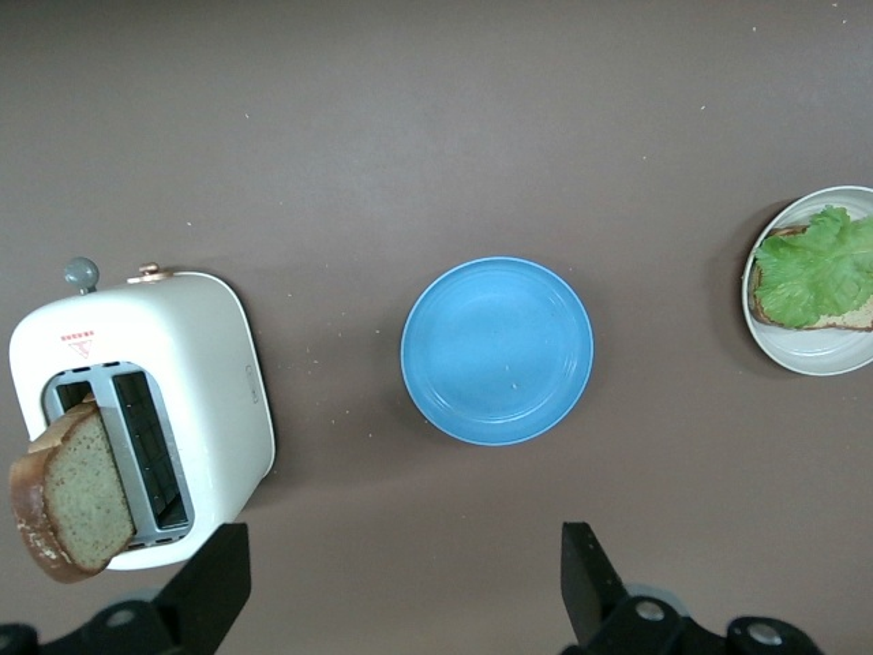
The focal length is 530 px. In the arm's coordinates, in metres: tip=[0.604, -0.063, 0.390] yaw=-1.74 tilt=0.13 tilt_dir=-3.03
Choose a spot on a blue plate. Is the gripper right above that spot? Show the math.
Blue plate: at (498, 340)
Spot straight below the gripper: (416, 314)
Offset right in the image ≈ 0.086 m
Offset up in the image ≈ -0.033 m
Image right, in the arm's axes = (cos(yaw), sin(yaw)) = (cos(-1.74), sin(-1.74)) = (-0.168, -0.986)
Image up, in the arm's axes = (-sin(yaw), cos(yaw)) = (0.986, -0.168)
Move = offset right * image right + offset up * image up = 0.086 * (-0.168, -0.986) + (-0.033) * (0.986, -0.168) = (-0.047, -0.079) m
Target = tip + move = (0.604, -0.063) + (-0.047, -0.079) = (0.557, -0.142) m
Length of the move = sqrt((-0.047)^2 + (-0.079)^2) = 0.092 m
Lined up (within 0.02 m)? 0.092 >= 0.02, so no
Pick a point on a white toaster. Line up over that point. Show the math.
White toaster: at (158, 344)
Spot straight below the gripper: (416, 314)
Offset right in the image ≈ -0.188 m
Offset up in the image ≈ 0.008 m, after correcting for the viewing angle (in raw pixels, the point is below the landing spot)
Image right, in the arm's axes = (cos(yaw), sin(yaw)) = (cos(-1.74), sin(-1.74)) = (-0.168, -0.986)
Image up, in the arm's axes = (-sin(yaw), cos(yaw)) = (0.986, -0.168)
Move = offset right * image right + offset up * image up = -0.188 * (-0.168, -0.986) + 0.008 * (0.986, -0.168) = (0.039, 0.184) m
Target = tip + move = (0.604, -0.063) + (0.039, 0.184) = (0.643, 0.121) m
Length of the move = sqrt(0.039^2 + 0.184^2) = 0.188 m
Lined up already (within 0.02 m)? 0.188 >= 0.02, so no
